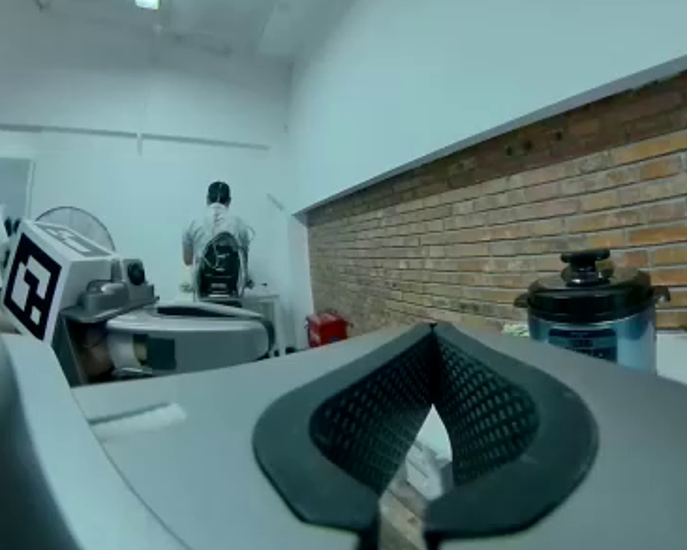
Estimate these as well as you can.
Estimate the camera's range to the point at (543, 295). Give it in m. That's 0.426 m.
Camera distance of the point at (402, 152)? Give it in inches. It's roughly 45.2 in from the lens.
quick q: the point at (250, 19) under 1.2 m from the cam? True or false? false
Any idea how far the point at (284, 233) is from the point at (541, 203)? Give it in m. 2.527 m
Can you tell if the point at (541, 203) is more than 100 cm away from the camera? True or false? false
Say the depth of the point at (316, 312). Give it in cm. That's 293.2 cm.
